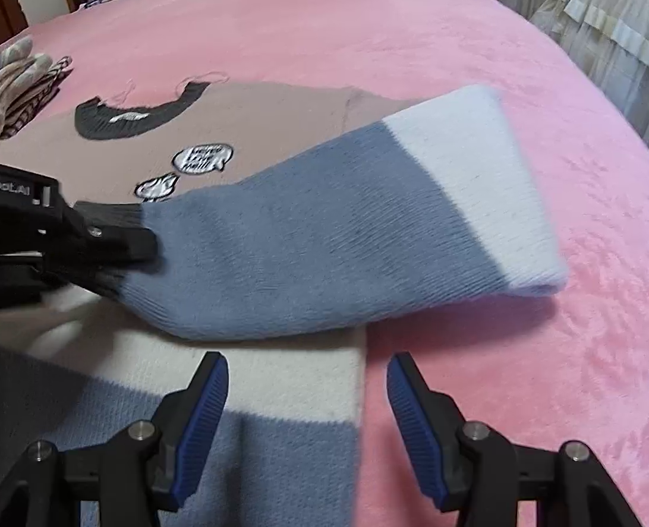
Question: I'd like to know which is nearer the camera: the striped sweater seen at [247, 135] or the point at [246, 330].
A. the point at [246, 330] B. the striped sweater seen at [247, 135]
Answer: A

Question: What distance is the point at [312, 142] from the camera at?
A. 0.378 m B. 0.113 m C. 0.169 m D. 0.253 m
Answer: D

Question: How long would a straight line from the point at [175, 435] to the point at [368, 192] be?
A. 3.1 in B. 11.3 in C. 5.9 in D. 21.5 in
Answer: C

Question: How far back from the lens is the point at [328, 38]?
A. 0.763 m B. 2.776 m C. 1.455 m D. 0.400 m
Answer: D

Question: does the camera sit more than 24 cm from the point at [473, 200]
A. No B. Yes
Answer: A

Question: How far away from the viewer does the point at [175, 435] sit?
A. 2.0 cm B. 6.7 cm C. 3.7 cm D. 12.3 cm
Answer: B

